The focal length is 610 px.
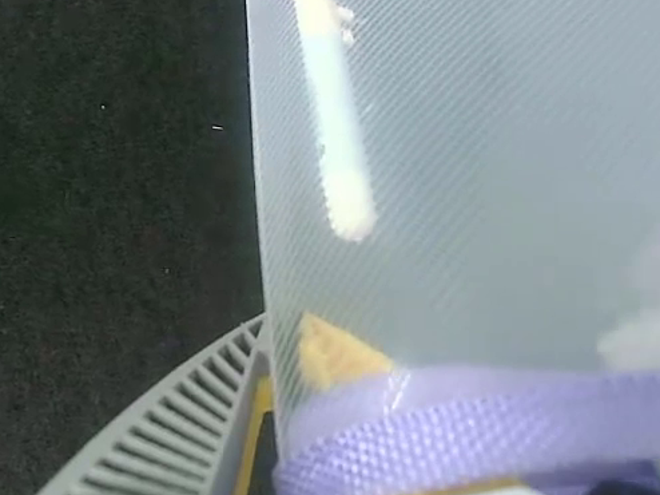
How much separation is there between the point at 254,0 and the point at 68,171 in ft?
0.324

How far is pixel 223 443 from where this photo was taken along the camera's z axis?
0.095 m

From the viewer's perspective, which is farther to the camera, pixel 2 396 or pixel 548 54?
pixel 2 396

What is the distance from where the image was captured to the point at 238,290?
0.814 ft

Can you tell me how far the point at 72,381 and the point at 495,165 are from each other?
0.191 meters

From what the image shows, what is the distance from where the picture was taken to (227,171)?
0.782 feet

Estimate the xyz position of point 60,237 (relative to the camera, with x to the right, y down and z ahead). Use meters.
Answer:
(-0.107, -0.004, 0.246)

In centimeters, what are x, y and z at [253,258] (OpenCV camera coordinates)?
(-3.1, 0.5, 24.5)

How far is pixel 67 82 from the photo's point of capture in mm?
234

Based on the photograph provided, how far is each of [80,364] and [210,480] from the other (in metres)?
0.190

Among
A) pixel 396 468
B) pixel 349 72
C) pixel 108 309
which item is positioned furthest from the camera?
pixel 108 309

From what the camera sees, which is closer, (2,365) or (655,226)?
(655,226)

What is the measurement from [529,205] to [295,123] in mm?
83

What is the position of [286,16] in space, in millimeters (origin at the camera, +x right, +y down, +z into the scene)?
(-15, -78, 206)

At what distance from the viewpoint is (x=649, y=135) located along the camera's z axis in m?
0.208

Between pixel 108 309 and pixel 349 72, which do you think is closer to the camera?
pixel 349 72

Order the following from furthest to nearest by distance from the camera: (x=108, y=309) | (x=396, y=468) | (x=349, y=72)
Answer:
(x=108, y=309) > (x=349, y=72) > (x=396, y=468)

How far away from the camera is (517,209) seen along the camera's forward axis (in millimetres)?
203

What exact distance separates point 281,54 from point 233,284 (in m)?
0.093

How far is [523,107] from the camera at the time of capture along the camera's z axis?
0.208 meters

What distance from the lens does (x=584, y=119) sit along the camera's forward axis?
208mm

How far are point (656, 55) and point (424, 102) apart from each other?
3.24 inches

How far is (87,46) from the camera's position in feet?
0.757
